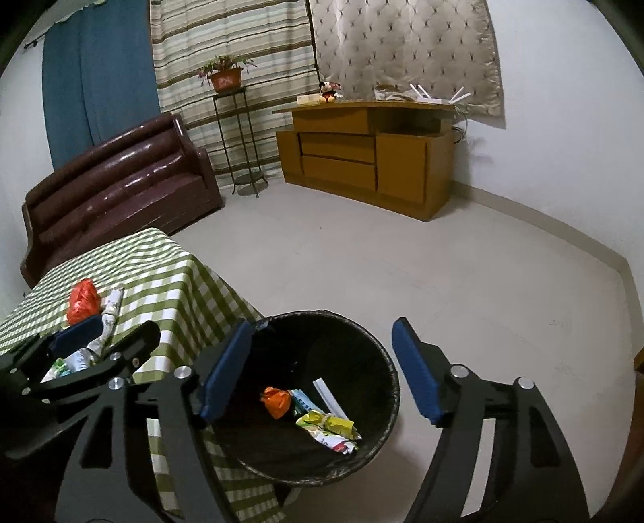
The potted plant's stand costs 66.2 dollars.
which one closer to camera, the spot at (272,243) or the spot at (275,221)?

the spot at (272,243)

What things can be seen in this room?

There is a sofa, a potted plant on a stand, a wooden desk, curtains, a table with a checkered cloth, a black bin with wrappers in it, and black and blue grippers.

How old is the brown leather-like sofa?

I can't tell the sofa's age from a photo.

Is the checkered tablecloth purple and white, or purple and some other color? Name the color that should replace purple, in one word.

Green

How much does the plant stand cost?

The plant stand costs 66.2 dollars.

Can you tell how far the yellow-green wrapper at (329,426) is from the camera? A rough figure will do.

about 0.27 m

